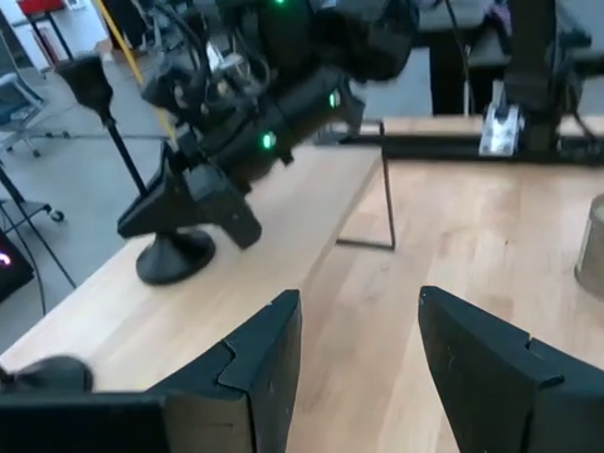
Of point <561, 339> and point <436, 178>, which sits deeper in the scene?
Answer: Probably point <436, 178>.
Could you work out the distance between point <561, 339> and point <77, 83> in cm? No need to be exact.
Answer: 45 cm or so.
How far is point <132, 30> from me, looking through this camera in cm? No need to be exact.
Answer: I'd estimate 436 cm.
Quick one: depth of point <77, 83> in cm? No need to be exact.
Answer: Approximately 26 cm.
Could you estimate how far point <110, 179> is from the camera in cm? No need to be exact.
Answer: Roughly 295 cm.
